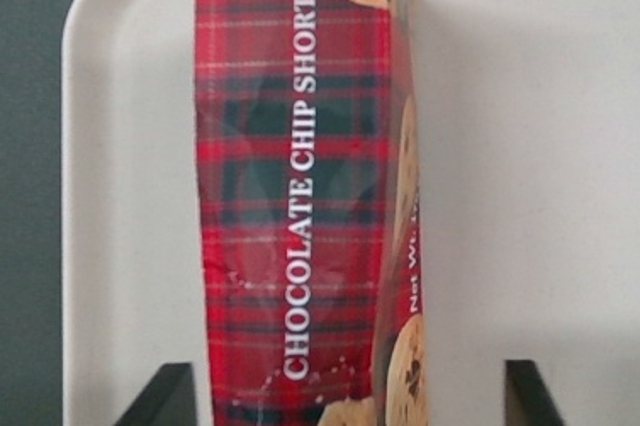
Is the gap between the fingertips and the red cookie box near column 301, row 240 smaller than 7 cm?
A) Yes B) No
A) Yes
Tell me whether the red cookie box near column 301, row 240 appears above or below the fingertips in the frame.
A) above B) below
A) above
